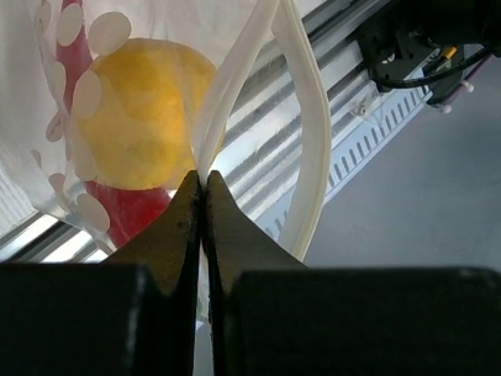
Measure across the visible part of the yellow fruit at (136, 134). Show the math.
Physical size: about 5.8 cm
Edges: (125, 188), (158, 39)
Apparent size = sqrt((158 - 125)^2 + (188 - 39)^2) = 153 px
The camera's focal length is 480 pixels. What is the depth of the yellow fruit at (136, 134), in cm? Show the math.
Distance from the camera = focal length * physical size / apparent size = 480 * 5.8 / 153 = 18.2 cm
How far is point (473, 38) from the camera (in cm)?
42.6
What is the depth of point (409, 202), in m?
0.50
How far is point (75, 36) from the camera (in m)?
0.21
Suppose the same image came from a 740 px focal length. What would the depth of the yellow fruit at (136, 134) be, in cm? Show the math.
Distance from the camera = focal length * physical size / apparent size = 740 * 5.8 / 153 = 28.1 cm
